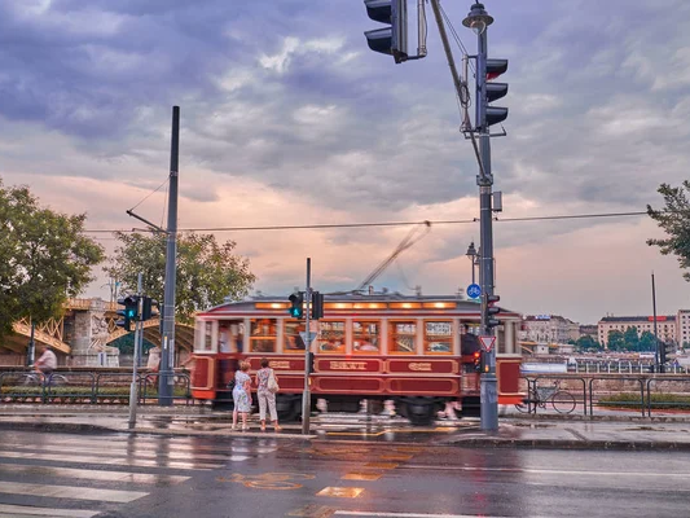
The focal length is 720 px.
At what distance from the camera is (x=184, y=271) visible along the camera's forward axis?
49590mm

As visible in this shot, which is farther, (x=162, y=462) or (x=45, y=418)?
(x=45, y=418)

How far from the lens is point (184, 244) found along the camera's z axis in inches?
2050

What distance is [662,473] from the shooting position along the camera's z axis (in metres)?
11.6

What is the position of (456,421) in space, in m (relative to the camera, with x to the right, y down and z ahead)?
(3.16, 4.61, 20.52)

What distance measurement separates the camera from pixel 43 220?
119ft

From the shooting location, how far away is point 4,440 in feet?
49.8

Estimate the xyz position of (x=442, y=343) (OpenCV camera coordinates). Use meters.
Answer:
(2.60, 2.27, 19.35)

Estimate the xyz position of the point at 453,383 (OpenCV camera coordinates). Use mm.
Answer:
(2876, 3305, 19118)

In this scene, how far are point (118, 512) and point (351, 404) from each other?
12.1 metres

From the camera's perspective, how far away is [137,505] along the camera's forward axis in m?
8.63

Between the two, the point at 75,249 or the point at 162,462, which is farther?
the point at 75,249

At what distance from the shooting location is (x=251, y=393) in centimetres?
2027

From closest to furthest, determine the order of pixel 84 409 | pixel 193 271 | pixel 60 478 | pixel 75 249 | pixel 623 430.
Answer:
pixel 60 478
pixel 623 430
pixel 84 409
pixel 75 249
pixel 193 271

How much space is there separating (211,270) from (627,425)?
36.6 metres

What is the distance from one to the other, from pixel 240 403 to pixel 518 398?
24.3 feet

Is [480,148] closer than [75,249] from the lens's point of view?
Yes

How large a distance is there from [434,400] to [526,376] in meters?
6.13

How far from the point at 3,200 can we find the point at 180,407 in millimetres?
18641

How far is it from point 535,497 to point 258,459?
5461 mm

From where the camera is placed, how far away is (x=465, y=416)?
64.6ft

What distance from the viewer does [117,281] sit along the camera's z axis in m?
52.8

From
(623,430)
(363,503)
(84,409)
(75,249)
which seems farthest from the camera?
(75,249)
